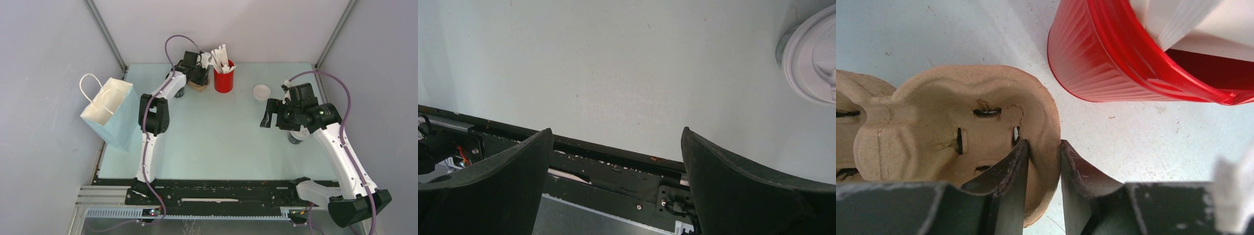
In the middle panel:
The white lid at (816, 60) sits 0.186 m from the gripper's fingertips.
